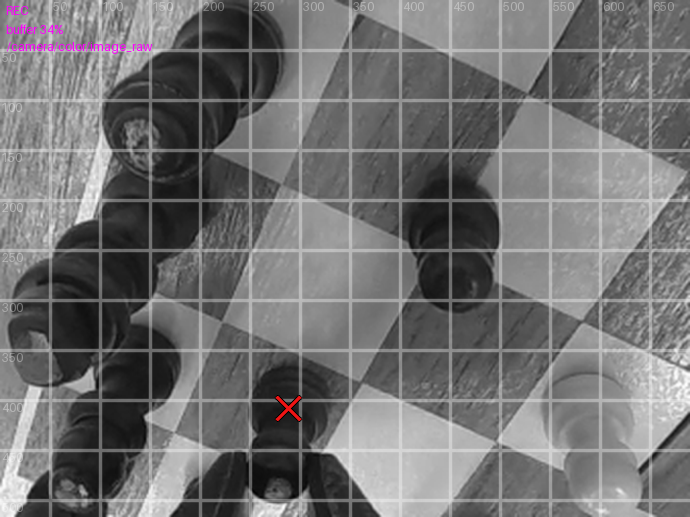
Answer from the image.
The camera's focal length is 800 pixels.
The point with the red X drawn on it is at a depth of 157 millimeters.
